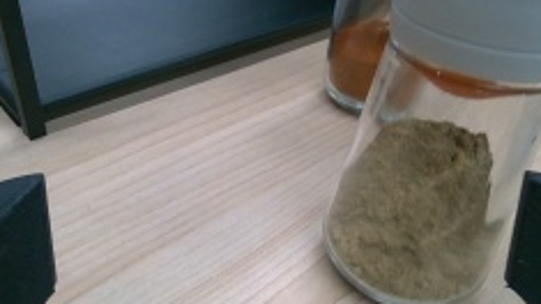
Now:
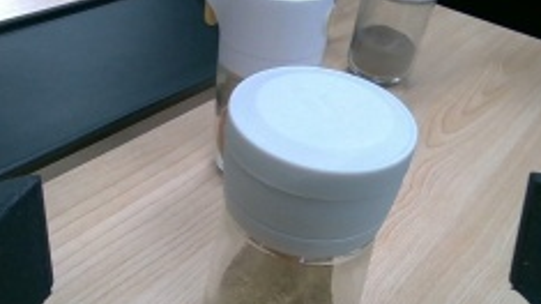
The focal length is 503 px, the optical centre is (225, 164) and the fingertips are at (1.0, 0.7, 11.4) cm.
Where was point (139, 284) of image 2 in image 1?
[254, 188]
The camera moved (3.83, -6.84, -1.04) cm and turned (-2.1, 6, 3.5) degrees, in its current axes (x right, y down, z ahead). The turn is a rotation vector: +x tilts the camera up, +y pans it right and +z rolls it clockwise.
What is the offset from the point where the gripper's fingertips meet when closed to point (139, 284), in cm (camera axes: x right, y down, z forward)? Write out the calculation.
Same point in image 1: (254, 188)
Lens distortion: small
With the camera's turn undone = (254, 188) rotated by (2.1, -6, -3.5) degrees = (202, 169)
Parallax in y = 169 - 284 = -115 px
Pixels from centre = 169 - 164 = 5 px
Depth = (focal length * move down - pixels from centre * move ahead) / parallax = (503 * (-6.84) - 5 * (-1.04)) / (-115) = (-3440.52 - (-5.2)) / (-115) = -3435.32 / (-115) = 29.9 cm
Right of the camera = (x - centre x) * depth / focal length = (139 - 225) * 29.9 / 503 = -5.1 cm
Down from the camera = (y - centre y) * depth / focal length = (284 - 164) * 29.9 / 503 = 7.1 cm
Offset = (right, down, depth) - fingertips = (-5.1, 7.1, 29.9) - (1.0, 0.7, 11.4) = (-6.1, 6.4, 18.5) cm
Is that point where the fingertips would close? no
